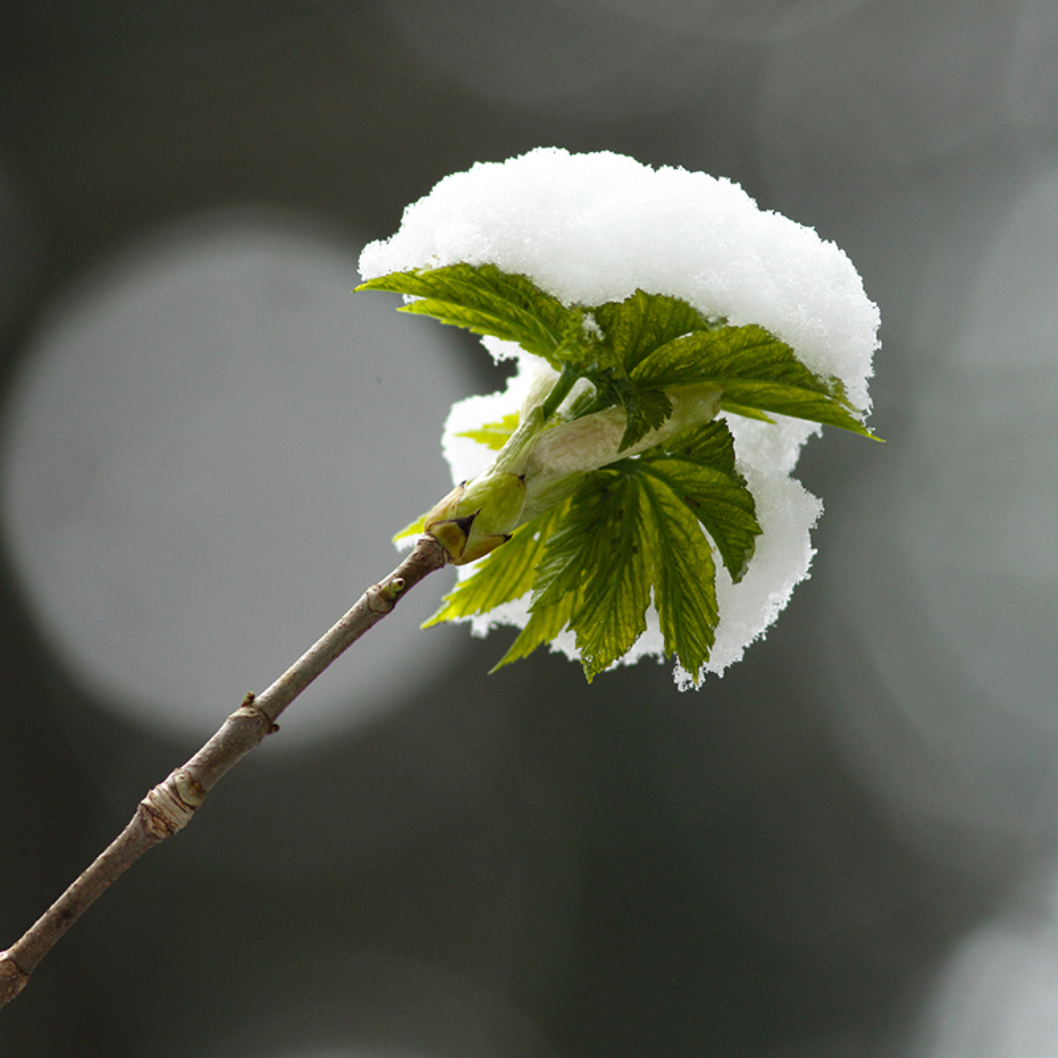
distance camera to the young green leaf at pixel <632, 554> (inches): 5.6
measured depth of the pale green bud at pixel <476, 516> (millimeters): 124
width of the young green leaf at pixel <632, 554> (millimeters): 34
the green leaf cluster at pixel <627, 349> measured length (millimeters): 57
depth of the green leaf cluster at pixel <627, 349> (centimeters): 13.0
